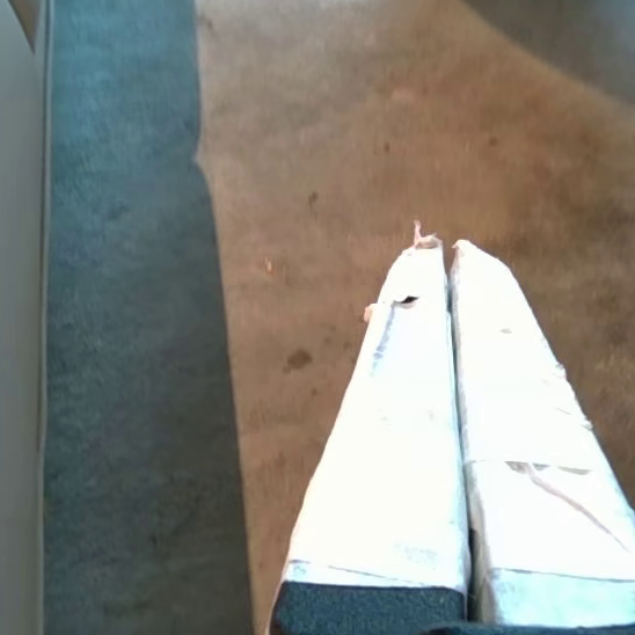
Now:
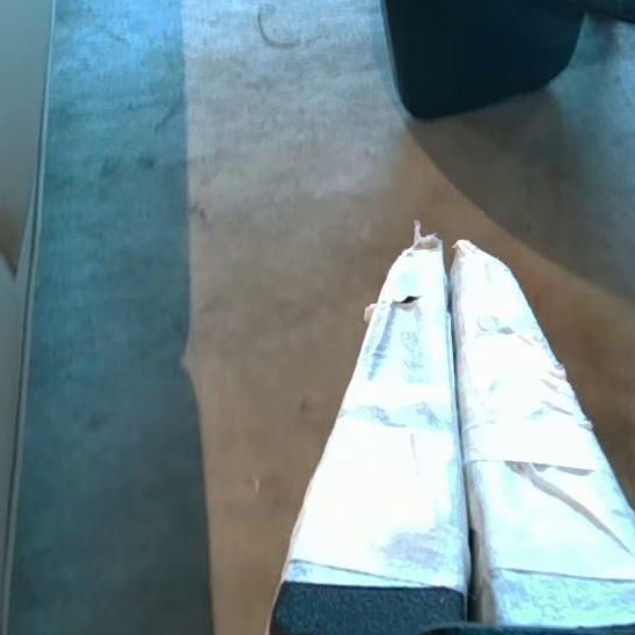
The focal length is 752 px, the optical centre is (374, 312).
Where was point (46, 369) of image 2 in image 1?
[65, 167]
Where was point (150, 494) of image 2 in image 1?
[169, 275]
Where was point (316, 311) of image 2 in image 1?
[323, 112]
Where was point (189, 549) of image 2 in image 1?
[207, 323]
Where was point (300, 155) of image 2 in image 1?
out of view
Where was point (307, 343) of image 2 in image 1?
[314, 142]
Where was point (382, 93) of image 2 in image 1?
out of view
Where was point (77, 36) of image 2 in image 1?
out of view
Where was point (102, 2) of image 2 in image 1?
out of view
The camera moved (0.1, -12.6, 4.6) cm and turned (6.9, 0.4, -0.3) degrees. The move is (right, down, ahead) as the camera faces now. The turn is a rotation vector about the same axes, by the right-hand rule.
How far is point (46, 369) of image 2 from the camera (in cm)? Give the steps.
Match in image 1: (65, 167)
Lens distortion: small
Without the rotation = (65, 167) rotated by (-6.9, -0.4, 0.3) degrees = (64, 257)
Disparity in y = 257 - 369 = -112 px
Pixels from centre = 257 - 312 = -55 px
Depth = (focal length × move down - pixels from centre × move ahead) / disparity = (752 × (-12.6) - (-55) × 4.6) / (-112) = (-9475.2 - (-253)) / (-112) = -9222.2 / (-112) = 82.3 cm
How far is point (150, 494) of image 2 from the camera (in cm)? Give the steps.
Match in image 1: (169, 275)
Lens distortion: small
Without the rotation = (169, 275) rotated by (-6.9, -0.4, 0.3) degrees = (163, 365)
Disparity in y = 365 - 494 = -129 px
Pixels from centre = 365 - 312 = 53 px
Depth = (focal length × move down - pixels from centre × move ahead) / disparity = (752 × (-12.6) - 53 × 4.6) / (-129) = (-9475.2 - 243.8) / (-129) = -9719 / (-129) = 75.3 cm
